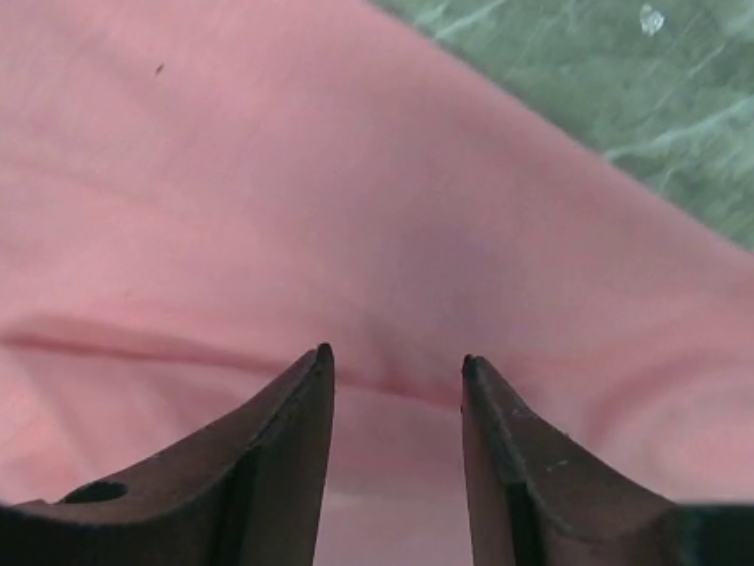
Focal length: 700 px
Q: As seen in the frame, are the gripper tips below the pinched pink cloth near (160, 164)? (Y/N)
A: Y
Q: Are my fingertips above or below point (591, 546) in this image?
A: Above
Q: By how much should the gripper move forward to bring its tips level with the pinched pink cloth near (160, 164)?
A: Approximately 4.3 centimetres
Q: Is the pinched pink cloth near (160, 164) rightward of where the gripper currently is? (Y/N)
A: N
